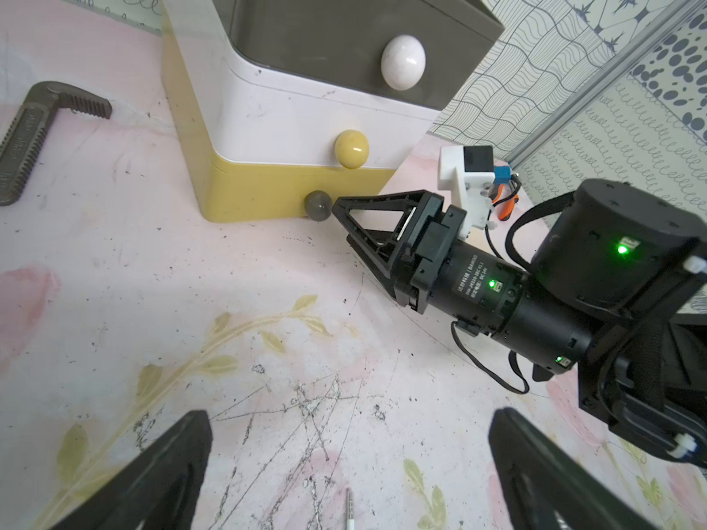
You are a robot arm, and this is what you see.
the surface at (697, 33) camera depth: 54.3 cm
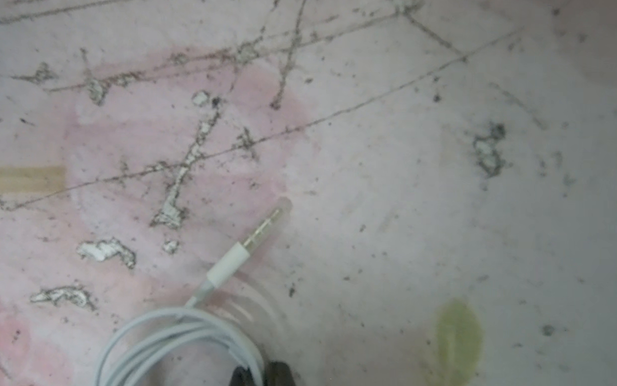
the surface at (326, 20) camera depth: 9.4 cm
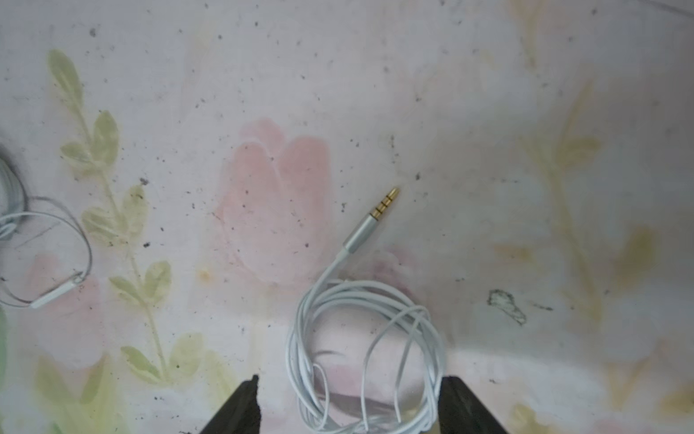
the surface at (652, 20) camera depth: 9.6 cm
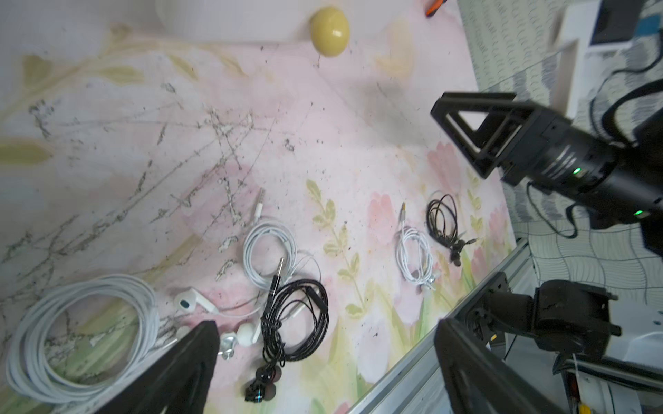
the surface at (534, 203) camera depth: 60.3 cm
